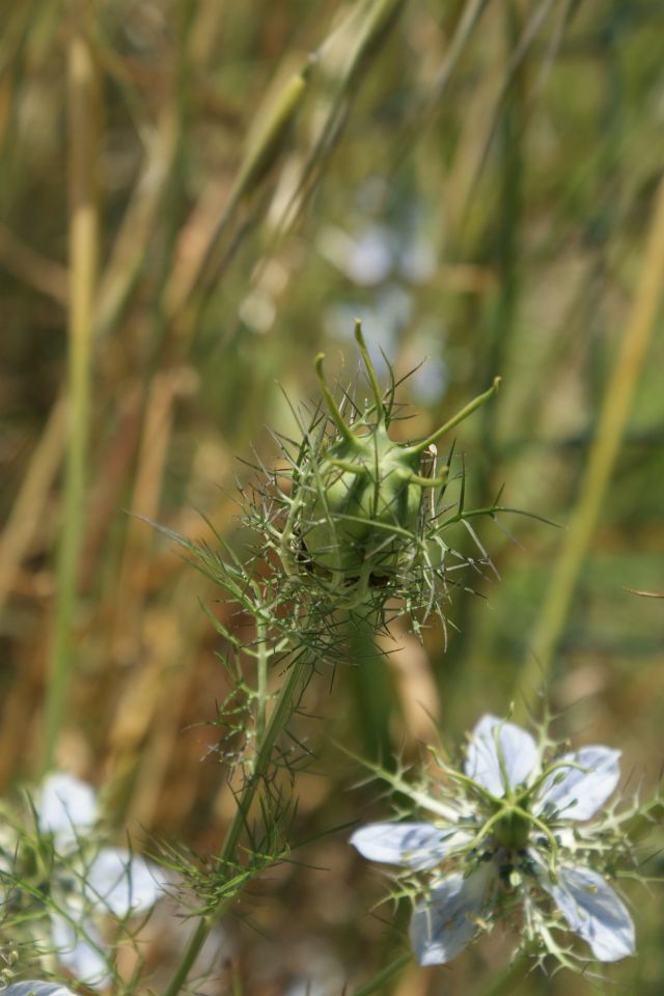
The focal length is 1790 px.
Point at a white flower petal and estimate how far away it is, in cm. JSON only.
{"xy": [402, 844], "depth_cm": 28.4}
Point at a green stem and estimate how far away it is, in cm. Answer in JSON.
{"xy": [454, 419], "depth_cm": 23.1}
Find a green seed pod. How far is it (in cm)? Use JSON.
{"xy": [361, 498], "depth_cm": 24.0}
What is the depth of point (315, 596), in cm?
25.2
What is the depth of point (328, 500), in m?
0.244
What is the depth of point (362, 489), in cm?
24.0
